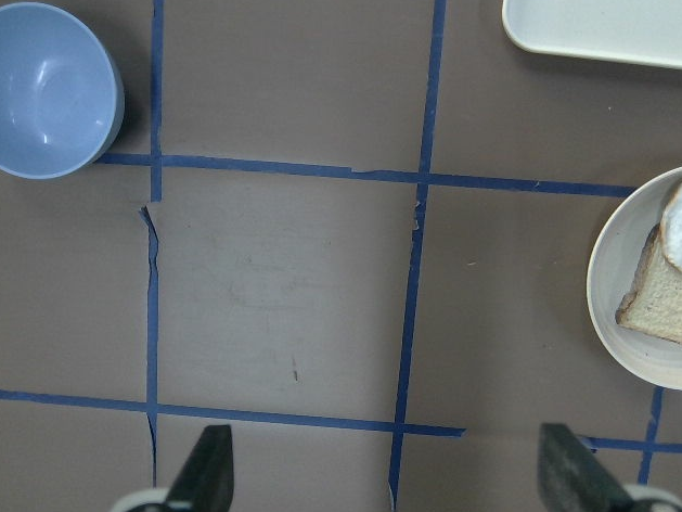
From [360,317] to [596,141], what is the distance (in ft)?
0.851

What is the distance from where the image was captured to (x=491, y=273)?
1.500ft

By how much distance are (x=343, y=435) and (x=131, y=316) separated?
0.757 feet

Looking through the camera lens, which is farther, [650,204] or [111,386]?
[111,386]

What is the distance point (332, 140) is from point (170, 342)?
0.791 ft

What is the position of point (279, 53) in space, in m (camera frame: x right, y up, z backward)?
(-0.053, 0.174, -0.433)

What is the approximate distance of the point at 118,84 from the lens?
0.401 m

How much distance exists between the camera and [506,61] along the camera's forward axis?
428mm

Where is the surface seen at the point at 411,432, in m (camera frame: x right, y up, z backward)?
(0.068, -0.169, -0.483)

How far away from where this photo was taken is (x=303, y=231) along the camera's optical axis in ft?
1.495

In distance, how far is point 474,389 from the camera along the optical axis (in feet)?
1.557

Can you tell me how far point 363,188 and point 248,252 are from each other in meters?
0.120

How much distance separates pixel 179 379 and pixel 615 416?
16.38 inches

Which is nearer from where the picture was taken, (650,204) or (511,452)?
(650,204)

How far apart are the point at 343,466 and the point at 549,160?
1.132ft

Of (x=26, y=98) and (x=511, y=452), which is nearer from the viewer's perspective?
(x=26, y=98)

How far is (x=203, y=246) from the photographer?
46.0cm

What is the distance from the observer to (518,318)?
0.463 metres

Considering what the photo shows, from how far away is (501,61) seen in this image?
0.429 meters

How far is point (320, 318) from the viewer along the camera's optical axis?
468 mm

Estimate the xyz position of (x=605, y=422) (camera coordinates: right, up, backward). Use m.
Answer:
(0.252, -0.158, -0.476)
